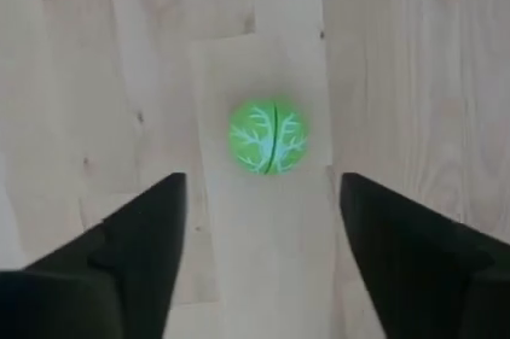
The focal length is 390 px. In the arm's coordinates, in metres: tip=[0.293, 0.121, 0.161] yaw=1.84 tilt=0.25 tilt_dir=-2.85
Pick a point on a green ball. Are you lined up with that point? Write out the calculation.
Green ball: at (270, 129)
Spot straight below the gripper: (250, 137)
Error right in the image ≈ 0.012 m
Error up in the image ≈ 0.005 m
Image right, in the arm's axes = (cos(yaw), sin(yaw)) = (cos(1.84), sin(1.84)) = (-0.266, 0.964)
Image up, in the arm's axes = (-sin(yaw), cos(yaw)) = (-0.964, -0.266)
Move = error right * image right + error up * image up = 0.012 * (-0.266, 0.964) + 0.005 * (-0.964, -0.266) = (-0.008, 0.010) m
New position = tip + move = (0.293, 0.121) + (-0.008, 0.010) = (0.285, 0.131) m
Distance to move = sqrt((-0.008)^2 + 0.010^2) = 0.013 m
Lined up (within 0.02 m)? 0.013 < 0.02, so yes
